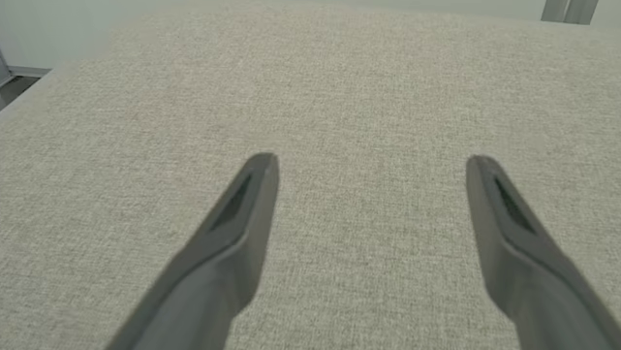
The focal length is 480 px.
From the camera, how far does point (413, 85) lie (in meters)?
0.30

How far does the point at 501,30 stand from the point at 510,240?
349 millimetres

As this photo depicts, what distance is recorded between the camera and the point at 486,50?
33.7cm

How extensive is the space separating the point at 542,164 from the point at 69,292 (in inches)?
9.11

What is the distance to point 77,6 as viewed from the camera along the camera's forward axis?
0.82 metres

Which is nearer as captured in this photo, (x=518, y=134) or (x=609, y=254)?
(x=609, y=254)

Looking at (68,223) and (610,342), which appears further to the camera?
(68,223)

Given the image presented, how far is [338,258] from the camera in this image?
20.8 centimetres

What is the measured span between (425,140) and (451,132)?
0.057ft

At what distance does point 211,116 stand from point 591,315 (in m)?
0.25

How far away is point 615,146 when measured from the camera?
24.8 cm

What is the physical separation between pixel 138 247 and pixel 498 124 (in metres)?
0.20

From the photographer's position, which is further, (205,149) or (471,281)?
(205,149)

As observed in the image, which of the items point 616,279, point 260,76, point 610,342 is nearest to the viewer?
point 610,342

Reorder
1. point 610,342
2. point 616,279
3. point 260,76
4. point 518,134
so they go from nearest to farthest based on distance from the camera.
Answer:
point 610,342
point 616,279
point 518,134
point 260,76

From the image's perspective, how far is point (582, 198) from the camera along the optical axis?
222 millimetres

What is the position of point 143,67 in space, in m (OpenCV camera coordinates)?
(-0.119, -0.078, 0.347)

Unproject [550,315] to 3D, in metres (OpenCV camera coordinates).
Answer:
(0.035, 0.021, 0.067)

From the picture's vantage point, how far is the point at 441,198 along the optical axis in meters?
0.23

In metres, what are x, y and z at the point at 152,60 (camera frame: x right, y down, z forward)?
(-0.116, -0.085, 0.356)

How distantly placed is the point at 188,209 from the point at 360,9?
0.26 metres

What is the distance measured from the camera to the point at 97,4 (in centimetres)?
80.9

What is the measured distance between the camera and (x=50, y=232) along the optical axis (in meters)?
0.23
